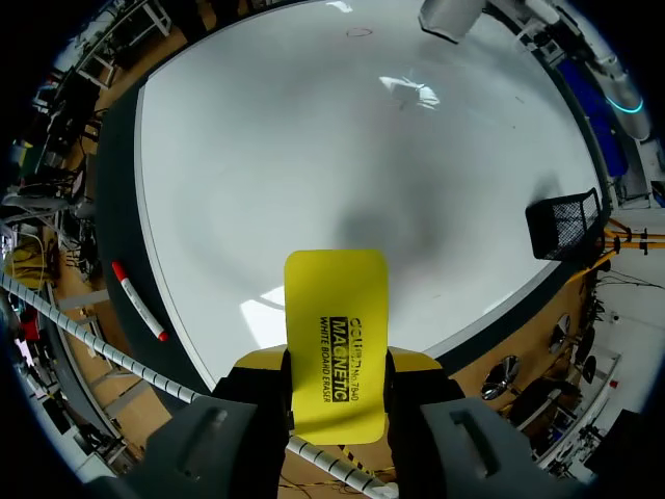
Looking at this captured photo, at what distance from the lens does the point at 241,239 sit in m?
0.199

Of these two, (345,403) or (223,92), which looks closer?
(345,403)

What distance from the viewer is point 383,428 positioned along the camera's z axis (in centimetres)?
8.2

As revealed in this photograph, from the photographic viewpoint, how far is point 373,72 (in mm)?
193

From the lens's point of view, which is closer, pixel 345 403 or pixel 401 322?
pixel 345 403

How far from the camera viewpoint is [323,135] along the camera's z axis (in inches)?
7.72

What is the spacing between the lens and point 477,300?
20.8 cm

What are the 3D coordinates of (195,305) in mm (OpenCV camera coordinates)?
(-157, 56, 201)

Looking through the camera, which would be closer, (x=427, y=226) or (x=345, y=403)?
(x=345, y=403)

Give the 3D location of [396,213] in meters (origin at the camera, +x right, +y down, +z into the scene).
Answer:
(0.055, -0.039, 0.201)

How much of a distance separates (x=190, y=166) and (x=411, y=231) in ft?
0.825

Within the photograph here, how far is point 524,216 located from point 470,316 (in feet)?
0.492

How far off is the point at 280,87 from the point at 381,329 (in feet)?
0.855

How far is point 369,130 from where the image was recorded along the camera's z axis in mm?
197

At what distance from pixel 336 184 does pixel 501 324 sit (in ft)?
0.866

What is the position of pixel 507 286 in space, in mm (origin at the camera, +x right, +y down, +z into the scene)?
(208, 39, 208)

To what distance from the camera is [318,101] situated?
0.636 ft

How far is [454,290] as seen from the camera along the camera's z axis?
20.6 cm

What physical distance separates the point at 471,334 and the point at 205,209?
327mm

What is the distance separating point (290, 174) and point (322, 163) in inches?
1.28

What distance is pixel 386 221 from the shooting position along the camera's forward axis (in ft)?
0.660
